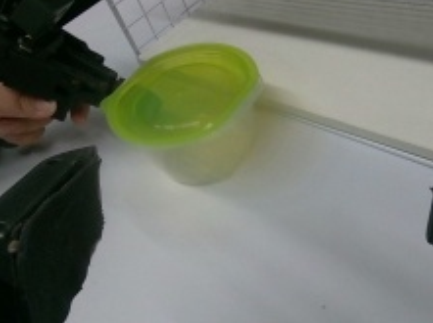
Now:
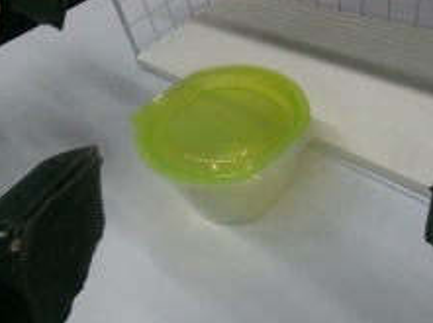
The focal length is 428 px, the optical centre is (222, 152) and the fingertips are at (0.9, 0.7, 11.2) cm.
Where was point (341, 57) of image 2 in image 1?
[333, 35]
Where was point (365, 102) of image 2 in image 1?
[357, 75]
